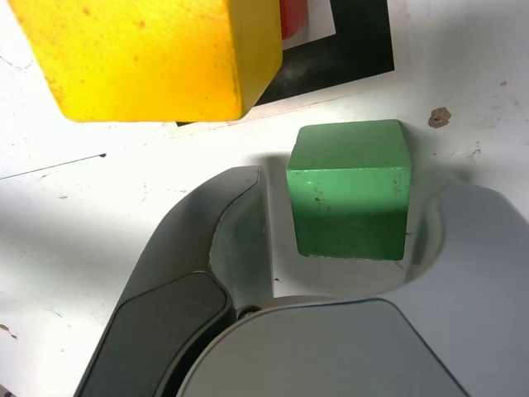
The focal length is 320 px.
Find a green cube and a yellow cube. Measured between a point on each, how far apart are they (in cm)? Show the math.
Green cube: at (350, 169), depth ≈ 10.4 cm
Yellow cube: at (118, 59), depth ≈ 5.7 cm
Difference in the image plane ≈ 5.6 cm
Depth difference = 10.4 - 5.7 = 4.7 cm
Distance = √(difference in the image plane² + depth difference²) = √(5.6² + 4.7²) = 7.3 cm
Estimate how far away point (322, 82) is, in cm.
12.9
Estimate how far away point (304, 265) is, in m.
0.189
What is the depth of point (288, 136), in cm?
14.5
